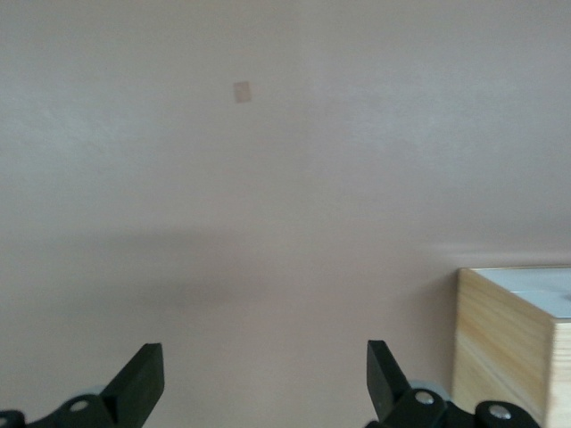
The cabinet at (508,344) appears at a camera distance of 42.6 centimetres.
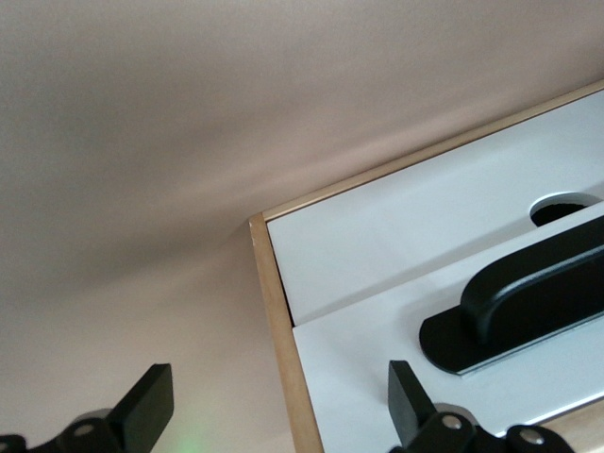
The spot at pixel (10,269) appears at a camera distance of 25.2 centimetres.
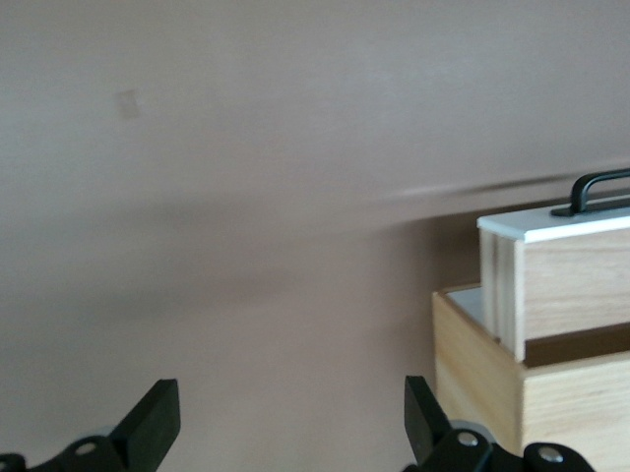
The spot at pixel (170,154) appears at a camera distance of 43.4 centimetres.
